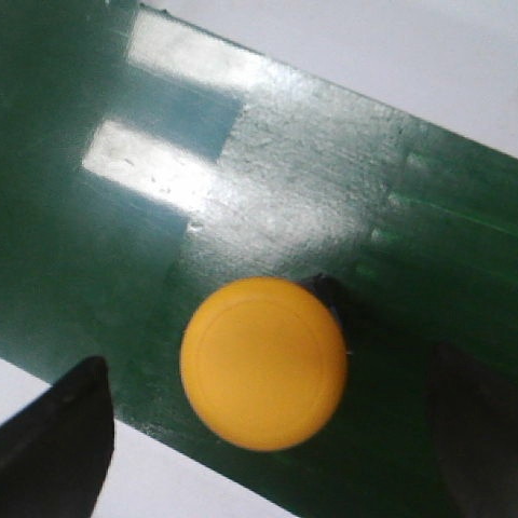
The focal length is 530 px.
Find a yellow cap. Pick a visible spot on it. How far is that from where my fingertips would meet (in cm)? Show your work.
Where the fingertips would meet: pixel (276, 392), depth ≈ 11.7 cm
Yellow cap: pixel (263, 362), depth ≈ 10.3 cm
Forward = object depth - fingertip depth = 10.3 - 11.7 = -1.4 cm
Right of the fingertips ≈ -0.3 cm
Down from the fingertips ≈ -0.9 cm
Straight-line distance = √(forward² + right² + down²) = √((-1.4)² + (-0.3)² + (-0.9)²) = 1.7 cm
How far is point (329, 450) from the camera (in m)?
0.191
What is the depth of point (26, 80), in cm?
21.4
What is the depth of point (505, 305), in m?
0.184
